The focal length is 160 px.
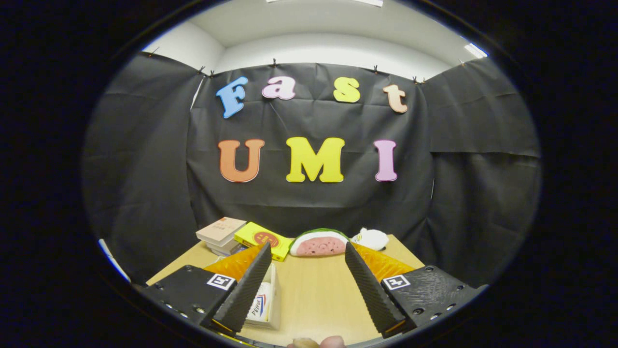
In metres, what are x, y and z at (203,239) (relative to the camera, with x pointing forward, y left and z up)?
(0.547, 0.536, -0.352)

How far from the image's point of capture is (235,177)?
0.932 metres

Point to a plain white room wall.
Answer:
[333,53]

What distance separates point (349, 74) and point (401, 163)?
2.834ft

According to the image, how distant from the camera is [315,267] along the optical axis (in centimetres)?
57.8

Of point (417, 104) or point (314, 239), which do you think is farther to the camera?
point (417, 104)

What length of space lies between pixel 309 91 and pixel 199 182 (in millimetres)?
1073

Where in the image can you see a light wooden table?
[316,295]

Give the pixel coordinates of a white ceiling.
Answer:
[318,21]

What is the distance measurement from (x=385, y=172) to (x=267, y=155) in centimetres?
77.8

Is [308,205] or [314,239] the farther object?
[308,205]

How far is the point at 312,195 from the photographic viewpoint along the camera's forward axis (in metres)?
0.961

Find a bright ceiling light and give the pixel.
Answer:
(475,49)

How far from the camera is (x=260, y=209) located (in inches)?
37.26

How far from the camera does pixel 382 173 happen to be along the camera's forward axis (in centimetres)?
96.5

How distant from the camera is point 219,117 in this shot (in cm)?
91.0

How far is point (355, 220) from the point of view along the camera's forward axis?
38.66 inches

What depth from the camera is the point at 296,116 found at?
0.932m

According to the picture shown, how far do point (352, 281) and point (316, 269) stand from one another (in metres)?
0.172

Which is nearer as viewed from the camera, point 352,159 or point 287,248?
point 287,248

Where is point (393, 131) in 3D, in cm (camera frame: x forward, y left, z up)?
(95.3, -56.7, 36.9)
